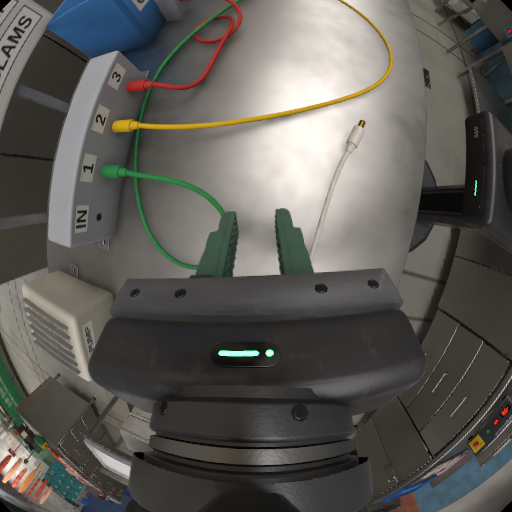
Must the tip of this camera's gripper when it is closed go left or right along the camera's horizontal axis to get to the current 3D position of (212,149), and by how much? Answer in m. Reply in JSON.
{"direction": "left", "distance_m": 0.051}

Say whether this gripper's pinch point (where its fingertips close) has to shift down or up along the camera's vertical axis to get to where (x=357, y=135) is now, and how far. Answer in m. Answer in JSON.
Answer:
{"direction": "up", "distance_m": 0.112}

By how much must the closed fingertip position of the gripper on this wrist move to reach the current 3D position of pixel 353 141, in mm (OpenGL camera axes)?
(111, 104, -40)

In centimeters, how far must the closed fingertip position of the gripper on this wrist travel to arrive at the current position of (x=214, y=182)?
10.5

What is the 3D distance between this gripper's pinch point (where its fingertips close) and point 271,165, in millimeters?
102

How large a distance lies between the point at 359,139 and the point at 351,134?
1.1 centimetres

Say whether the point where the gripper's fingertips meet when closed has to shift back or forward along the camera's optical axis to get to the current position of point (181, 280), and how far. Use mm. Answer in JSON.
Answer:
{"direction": "back", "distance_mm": 82}

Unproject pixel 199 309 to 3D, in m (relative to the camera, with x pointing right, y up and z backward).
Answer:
(-0.019, -0.018, -0.068)

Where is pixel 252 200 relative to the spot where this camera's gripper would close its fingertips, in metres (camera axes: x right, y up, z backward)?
(-0.004, 0.036, -0.075)

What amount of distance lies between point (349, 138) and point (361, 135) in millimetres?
16

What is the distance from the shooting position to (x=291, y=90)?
0.672 ft

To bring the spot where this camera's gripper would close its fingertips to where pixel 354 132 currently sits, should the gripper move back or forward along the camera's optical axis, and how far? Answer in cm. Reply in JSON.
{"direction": "forward", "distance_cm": 3.9}

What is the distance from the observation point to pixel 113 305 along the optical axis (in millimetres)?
70

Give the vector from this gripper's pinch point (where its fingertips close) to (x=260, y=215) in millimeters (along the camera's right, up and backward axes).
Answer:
(5, 20, -78)

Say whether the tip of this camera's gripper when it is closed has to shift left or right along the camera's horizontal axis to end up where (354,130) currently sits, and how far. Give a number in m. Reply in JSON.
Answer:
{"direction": "right", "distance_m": 0.115}

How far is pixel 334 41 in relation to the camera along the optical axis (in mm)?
179

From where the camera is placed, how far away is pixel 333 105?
0.206 m

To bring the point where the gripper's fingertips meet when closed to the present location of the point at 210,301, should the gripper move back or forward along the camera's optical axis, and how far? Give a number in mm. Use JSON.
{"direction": "back", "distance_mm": 91}

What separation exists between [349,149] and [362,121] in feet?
0.148

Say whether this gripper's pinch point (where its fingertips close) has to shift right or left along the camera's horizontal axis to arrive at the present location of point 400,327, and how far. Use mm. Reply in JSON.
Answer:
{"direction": "right", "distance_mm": 45}
